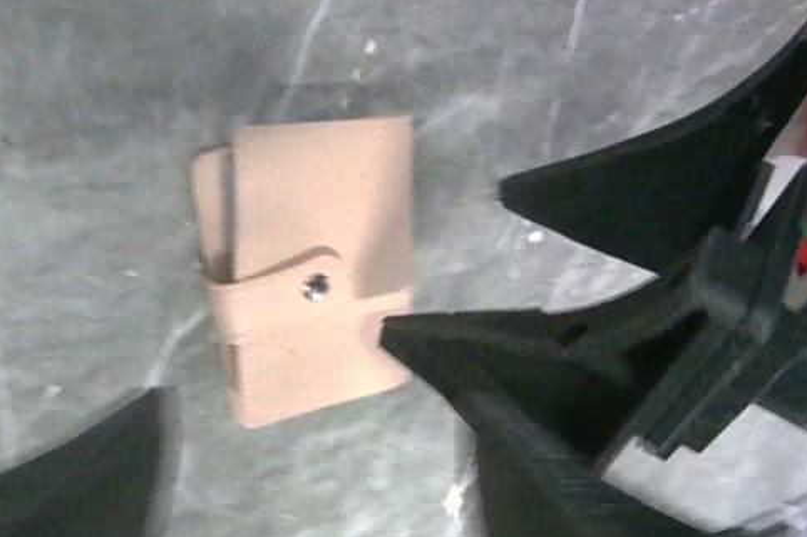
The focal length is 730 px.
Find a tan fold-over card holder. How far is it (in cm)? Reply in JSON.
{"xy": [303, 189], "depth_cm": 24.4}
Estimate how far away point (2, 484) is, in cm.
9.3
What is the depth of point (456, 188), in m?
0.296
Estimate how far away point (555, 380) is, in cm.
19.8
